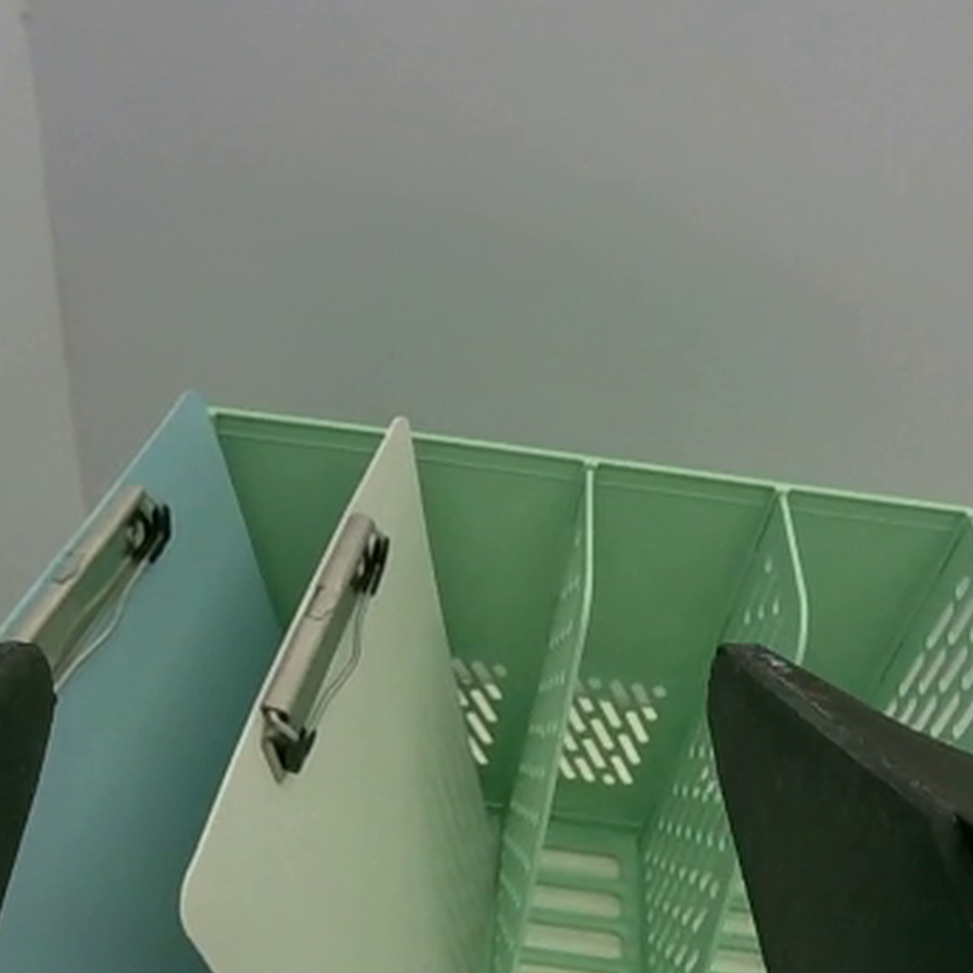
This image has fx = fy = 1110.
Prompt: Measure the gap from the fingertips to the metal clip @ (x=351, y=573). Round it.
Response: about 21 centimeters

